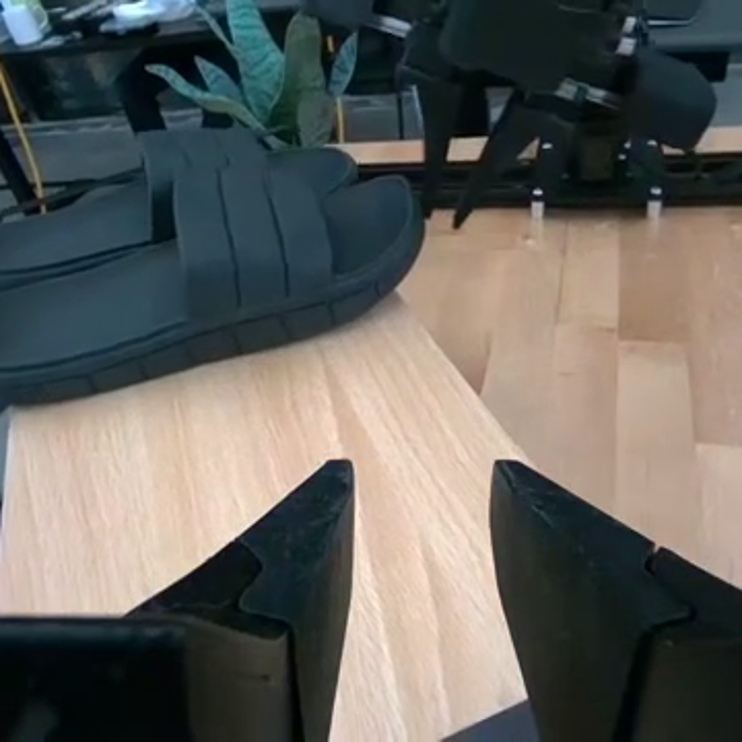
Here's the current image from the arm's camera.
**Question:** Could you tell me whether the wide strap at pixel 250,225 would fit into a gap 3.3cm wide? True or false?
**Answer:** False.

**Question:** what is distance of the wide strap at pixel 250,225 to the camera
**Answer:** 31.1cm.

